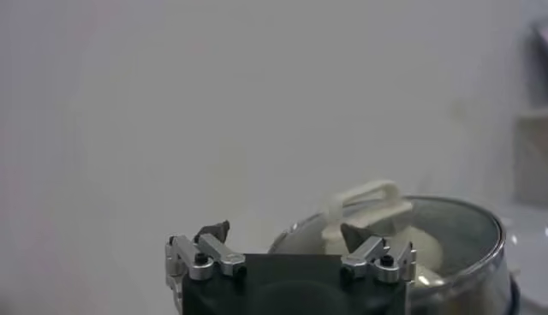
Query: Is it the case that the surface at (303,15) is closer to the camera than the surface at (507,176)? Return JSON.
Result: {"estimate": true}
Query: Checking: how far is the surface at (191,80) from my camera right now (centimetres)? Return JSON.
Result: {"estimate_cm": 63.7}
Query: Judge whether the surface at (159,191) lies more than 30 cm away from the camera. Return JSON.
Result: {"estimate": true}
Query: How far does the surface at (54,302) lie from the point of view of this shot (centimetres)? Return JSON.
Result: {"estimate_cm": 61.1}
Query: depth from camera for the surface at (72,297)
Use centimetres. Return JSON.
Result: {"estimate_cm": 61.6}
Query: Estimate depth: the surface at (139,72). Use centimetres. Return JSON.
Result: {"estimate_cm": 62.0}
